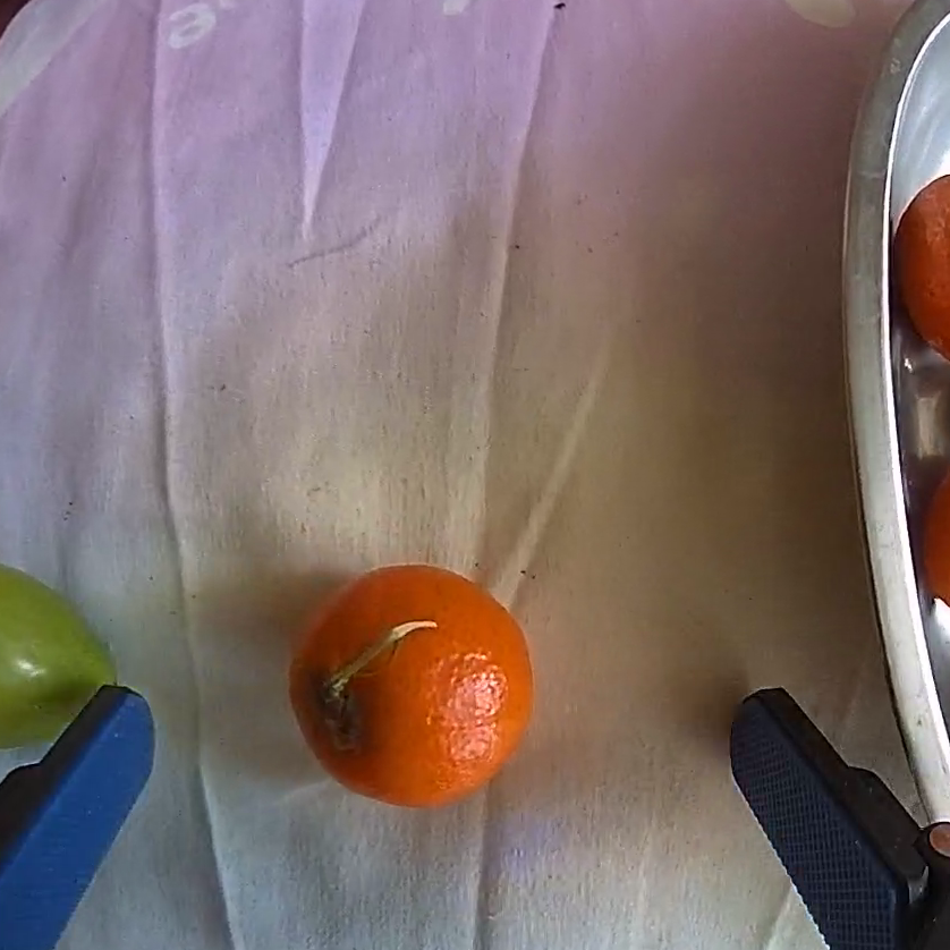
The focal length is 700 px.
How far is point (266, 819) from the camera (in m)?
0.118
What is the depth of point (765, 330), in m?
0.117
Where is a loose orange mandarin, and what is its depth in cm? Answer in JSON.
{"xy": [410, 701], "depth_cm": 9.1}
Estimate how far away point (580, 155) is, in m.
0.124
